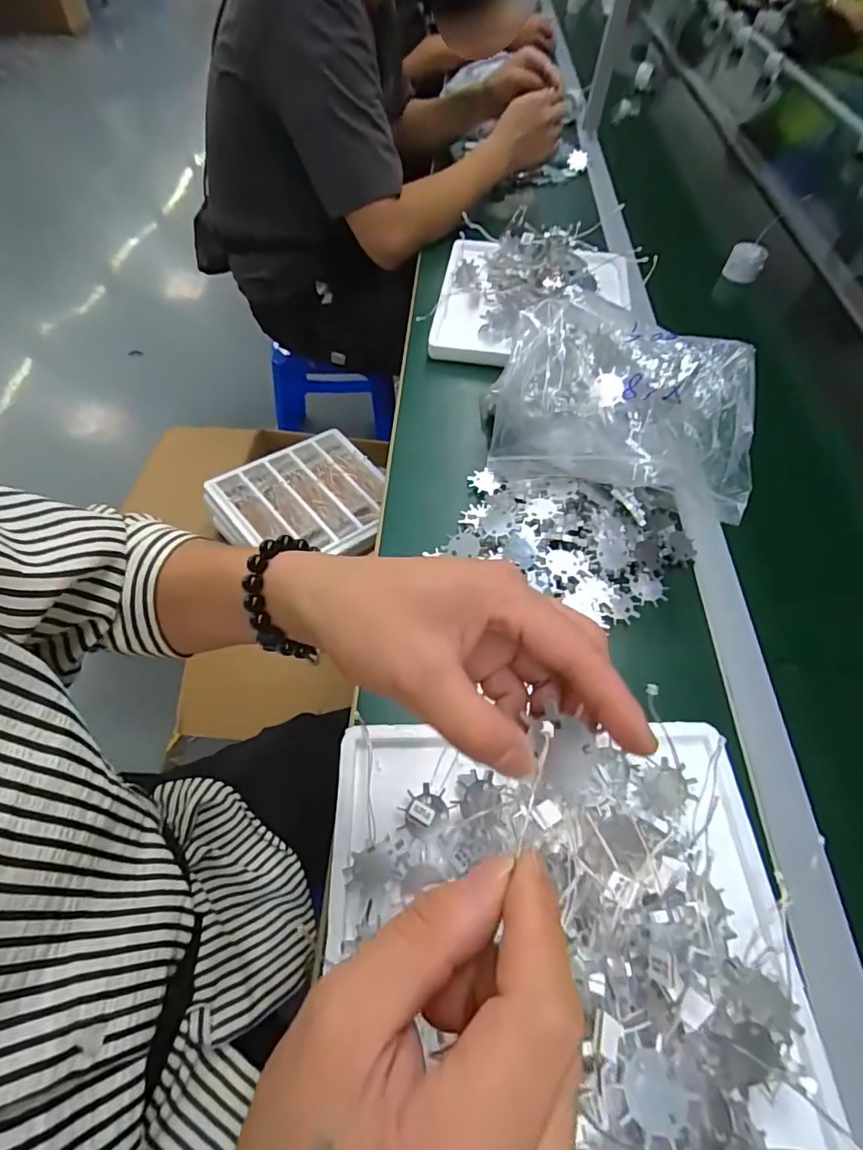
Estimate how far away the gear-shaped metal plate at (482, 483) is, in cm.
52.4
